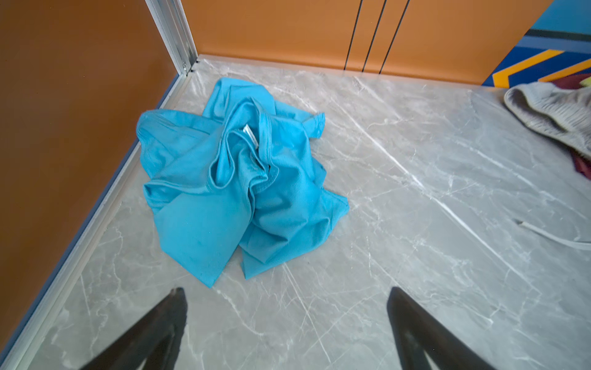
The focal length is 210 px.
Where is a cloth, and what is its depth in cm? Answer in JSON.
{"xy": [232, 189], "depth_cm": 22.3}
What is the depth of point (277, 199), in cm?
22.4
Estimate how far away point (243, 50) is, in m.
0.44
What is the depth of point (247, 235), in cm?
23.2
